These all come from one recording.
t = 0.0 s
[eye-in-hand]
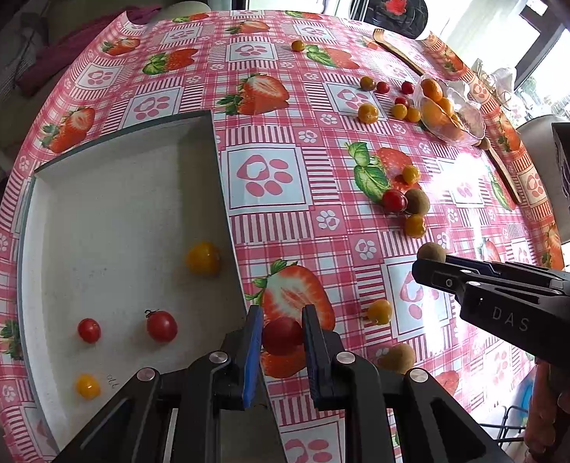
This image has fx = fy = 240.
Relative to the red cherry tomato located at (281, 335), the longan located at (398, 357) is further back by 3.6 centimetres.
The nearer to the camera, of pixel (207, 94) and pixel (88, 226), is pixel (88, 226).
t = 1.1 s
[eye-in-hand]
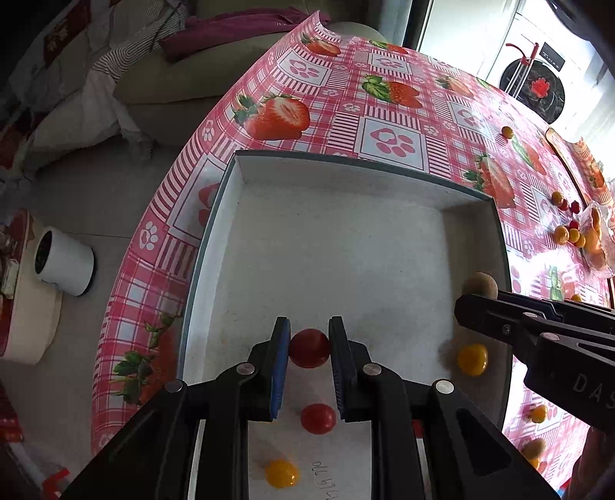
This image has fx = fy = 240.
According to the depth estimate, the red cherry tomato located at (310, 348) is 11.5 centimetres from the camera.
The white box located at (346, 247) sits 16.2 centimetres from the camera.
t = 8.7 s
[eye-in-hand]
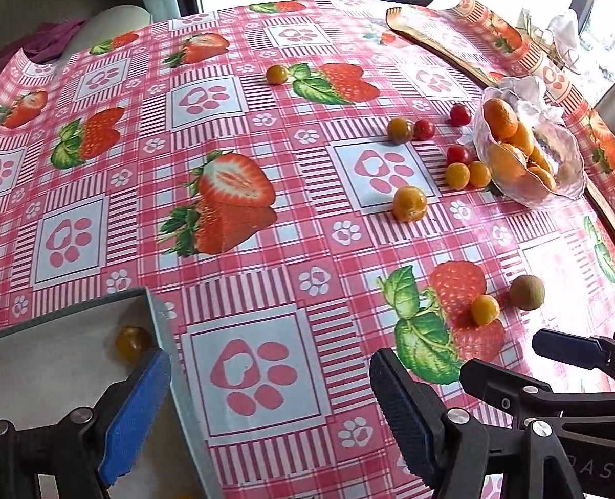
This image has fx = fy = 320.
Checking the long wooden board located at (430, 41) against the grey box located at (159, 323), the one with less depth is the grey box.
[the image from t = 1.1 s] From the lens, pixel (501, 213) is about 18.3 centimetres away.
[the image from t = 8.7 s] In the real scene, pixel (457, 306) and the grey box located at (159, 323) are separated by 17.9 centimetres, point to point.
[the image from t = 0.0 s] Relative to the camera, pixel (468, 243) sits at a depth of 21.4 centimetres.
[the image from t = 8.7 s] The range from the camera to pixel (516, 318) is 18.8 centimetres.
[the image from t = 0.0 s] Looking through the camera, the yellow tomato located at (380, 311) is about 16.3 centimetres away.
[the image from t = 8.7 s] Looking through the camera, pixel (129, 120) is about 25.1 centimetres away.
